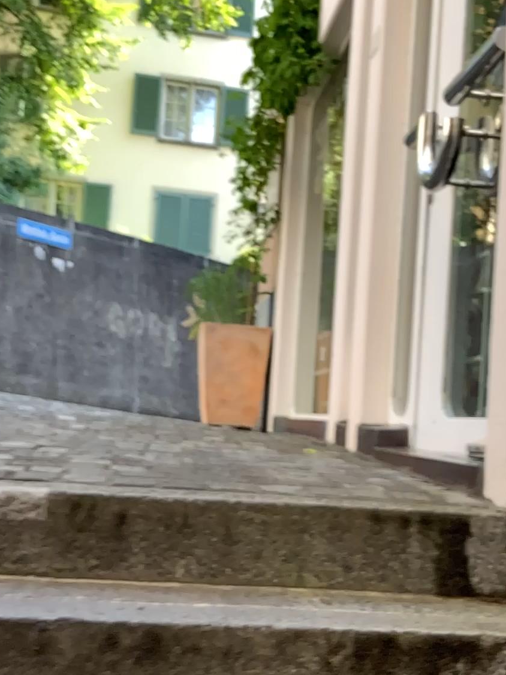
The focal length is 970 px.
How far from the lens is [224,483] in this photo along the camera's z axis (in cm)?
211

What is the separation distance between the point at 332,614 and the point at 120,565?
17.2 inches

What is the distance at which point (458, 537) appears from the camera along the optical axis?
1.91m

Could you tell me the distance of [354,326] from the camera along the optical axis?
380cm

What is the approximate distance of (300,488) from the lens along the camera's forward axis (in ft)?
6.76

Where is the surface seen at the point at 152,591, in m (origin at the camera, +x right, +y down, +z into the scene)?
(-0.17, 0.44, 1.65)

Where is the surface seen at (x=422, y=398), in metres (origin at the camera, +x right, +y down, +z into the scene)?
(0.53, 0.19, 3.04)

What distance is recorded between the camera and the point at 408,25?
372 cm

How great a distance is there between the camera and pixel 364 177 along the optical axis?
157 inches

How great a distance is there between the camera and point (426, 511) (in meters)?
1.88

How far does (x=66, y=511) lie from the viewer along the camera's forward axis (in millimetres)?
1832

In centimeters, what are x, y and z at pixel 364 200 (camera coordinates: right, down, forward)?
(45, -56, 396)

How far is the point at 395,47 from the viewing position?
12.6 feet
